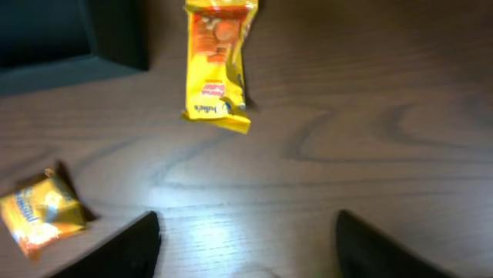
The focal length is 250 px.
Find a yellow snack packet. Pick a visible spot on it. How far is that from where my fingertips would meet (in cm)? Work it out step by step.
Where the fingertips would meet: at (243, 229), depth ~ 9.5 cm
Yellow snack packet: at (41, 209), depth ~ 23.4 cm
Forward = object depth - fingertip depth = 23.4 - 9.5 = 13.9 cm
Right of the fingertips ~ -19.1 cm
Down from the fingertips ~ 3.3 cm
Distance = sqrt(forward**2 + right**2 + down**2) = sqrt(13.9**2 + (-19.1)**2 + 3.3**2) = 23.9 cm
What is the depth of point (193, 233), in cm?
26.1
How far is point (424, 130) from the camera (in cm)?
24.2
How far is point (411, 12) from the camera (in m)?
0.228
